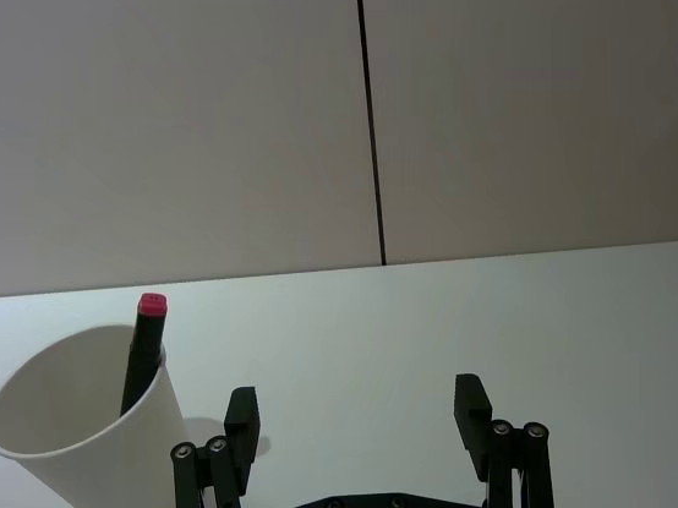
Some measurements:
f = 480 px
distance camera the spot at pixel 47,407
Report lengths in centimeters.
Approximately 28.2 centimeters
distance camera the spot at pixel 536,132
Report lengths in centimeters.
Approximately 42.0 centimeters
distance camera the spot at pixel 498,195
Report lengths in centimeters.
Approximately 45.8 centimeters
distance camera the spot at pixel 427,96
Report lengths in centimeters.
Approximately 40.5 centimeters
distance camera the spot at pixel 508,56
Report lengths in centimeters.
Approximately 38.3 centimeters
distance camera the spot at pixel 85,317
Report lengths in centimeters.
Approximately 50.7 centimeters
